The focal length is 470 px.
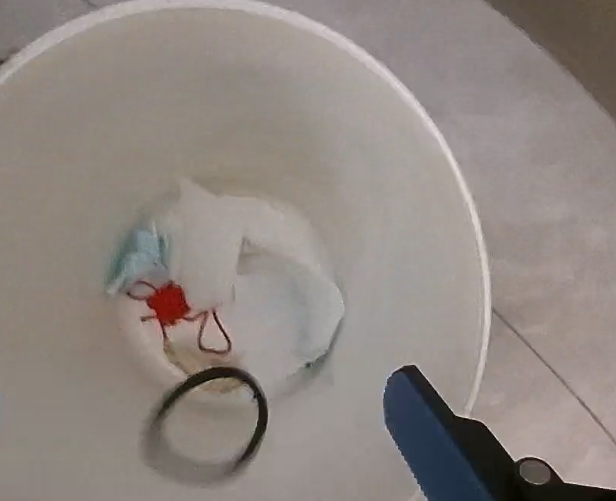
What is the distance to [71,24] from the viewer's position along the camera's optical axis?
0.517 ft

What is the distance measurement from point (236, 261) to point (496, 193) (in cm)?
26.9

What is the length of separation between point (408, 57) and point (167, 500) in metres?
0.444

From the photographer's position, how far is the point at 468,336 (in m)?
0.173

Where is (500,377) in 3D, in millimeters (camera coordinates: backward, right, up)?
(-439, 200, -124)

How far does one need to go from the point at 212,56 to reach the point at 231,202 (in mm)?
194

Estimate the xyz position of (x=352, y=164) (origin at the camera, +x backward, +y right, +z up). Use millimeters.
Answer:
(-248, 25, 45)

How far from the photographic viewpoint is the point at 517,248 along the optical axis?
449 mm

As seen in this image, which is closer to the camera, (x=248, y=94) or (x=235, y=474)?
(x=248, y=94)

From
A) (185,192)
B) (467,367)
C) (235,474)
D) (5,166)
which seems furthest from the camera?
(185,192)

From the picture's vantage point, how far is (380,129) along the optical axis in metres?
0.199

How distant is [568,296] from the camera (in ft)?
1.478

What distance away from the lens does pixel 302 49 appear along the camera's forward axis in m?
0.177

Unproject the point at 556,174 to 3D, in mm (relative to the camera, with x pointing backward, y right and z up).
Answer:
(-458, 276, 78)

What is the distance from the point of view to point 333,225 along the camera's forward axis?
0.334 metres

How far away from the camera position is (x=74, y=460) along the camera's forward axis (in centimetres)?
22.1

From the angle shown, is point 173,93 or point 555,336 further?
point 555,336

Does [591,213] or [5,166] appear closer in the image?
[5,166]

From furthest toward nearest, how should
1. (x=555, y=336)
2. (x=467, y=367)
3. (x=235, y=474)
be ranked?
(x=555, y=336) > (x=235, y=474) > (x=467, y=367)

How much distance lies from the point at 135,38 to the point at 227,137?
0.115 meters

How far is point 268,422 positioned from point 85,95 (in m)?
0.258

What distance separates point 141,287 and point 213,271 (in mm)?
66

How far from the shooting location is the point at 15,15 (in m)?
0.427
